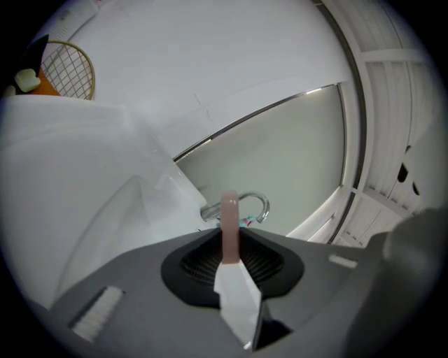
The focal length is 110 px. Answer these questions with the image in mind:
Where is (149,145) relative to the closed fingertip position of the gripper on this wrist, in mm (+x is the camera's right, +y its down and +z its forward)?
(-229, -148, 152)

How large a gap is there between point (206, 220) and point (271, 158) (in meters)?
0.528

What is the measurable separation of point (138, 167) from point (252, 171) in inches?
22.56

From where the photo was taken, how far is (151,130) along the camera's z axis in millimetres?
291

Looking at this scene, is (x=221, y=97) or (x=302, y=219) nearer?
(x=221, y=97)

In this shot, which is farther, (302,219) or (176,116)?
(302,219)

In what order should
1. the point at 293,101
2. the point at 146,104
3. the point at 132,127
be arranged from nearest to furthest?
1. the point at 132,127
2. the point at 146,104
3. the point at 293,101

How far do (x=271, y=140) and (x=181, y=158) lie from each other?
1.706ft

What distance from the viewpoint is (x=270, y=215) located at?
34.40 inches

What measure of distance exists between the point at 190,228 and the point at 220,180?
1.121ft

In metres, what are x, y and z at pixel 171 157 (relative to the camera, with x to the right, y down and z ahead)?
(-0.191, -0.072, 0.344)

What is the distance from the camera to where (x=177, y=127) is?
1.027 ft

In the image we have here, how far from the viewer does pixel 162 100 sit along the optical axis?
10.43 inches

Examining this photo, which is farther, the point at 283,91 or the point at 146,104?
the point at 283,91

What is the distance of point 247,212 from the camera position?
30.21 inches

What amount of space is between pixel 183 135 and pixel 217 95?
18.1 cm

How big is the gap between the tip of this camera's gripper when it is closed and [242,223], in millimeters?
404

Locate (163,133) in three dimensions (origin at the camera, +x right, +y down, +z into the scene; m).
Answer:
(-0.206, -0.150, 0.306)

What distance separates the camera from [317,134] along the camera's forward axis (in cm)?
69.3

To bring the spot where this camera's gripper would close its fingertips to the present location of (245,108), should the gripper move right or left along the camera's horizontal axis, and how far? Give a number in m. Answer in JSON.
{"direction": "right", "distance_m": 0.065}

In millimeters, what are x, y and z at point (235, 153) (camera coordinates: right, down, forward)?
(54, -134, 559)

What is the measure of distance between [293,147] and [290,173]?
197 mm

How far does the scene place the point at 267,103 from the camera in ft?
1.163

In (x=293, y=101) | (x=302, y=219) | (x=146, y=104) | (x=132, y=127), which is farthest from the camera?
(x=302, y=219)

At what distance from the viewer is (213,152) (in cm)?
52.5

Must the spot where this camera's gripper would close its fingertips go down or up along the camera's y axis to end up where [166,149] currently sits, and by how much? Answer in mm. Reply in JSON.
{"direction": "up", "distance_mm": 151}

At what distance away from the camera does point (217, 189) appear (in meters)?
0.611
